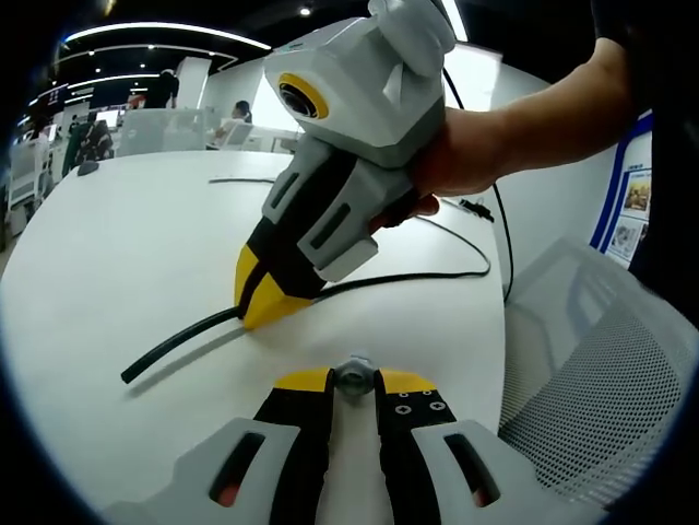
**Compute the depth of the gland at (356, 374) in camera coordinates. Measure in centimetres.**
approximately 11.4 centimetres

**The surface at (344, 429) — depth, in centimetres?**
approximately 10.3 centimetres

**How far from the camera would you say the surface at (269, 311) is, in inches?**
approximately 5.0 inches

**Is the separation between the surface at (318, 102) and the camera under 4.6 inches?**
yes

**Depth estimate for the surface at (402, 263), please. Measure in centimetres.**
approximately 31.7 centimetres

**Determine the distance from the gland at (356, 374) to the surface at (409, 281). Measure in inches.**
approximately 7.0 inches

